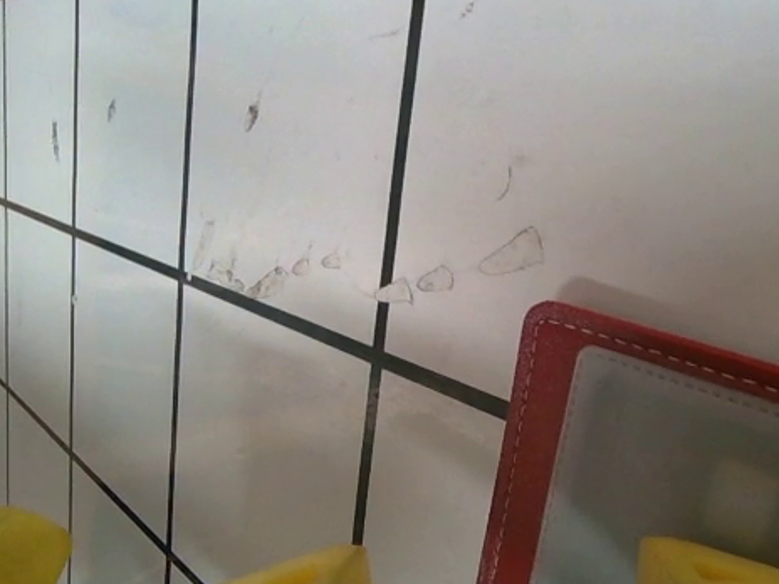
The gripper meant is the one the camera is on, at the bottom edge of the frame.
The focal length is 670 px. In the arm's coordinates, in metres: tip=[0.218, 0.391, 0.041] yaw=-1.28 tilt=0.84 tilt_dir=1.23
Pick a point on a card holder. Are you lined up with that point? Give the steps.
Card holder: pixel (756, 460)
Spot straight below the gripper: (599, 533)
Gap right in the image ≈ 0.027 m
Gap up in the image ≈ 0.016 m
Image right, in the arm's axes = (cos(yaw), sin(yaw)) = (cos(-1.28), sin(-1.28)) = (0.287, -0.958)
Image up, in the arm's axes = (-sin(yaw), cos(yaw)) = (0.958, 0.287)
Move = gap right × image right + gap up × image up = 0.027 × (0.287, -0.958) + 0.016 × (0.958, 0.287) = (0.023, -0.021) m
Target = tip + move = (0.218, 0.391) + (0.023, -0.021) = (0.241, 0.370) m
Length of the move = √(0.023² + (-0.021)²) = 0.031 m
Lined up (within 0.02 m)? 0.031 ≥ 0.02, so no
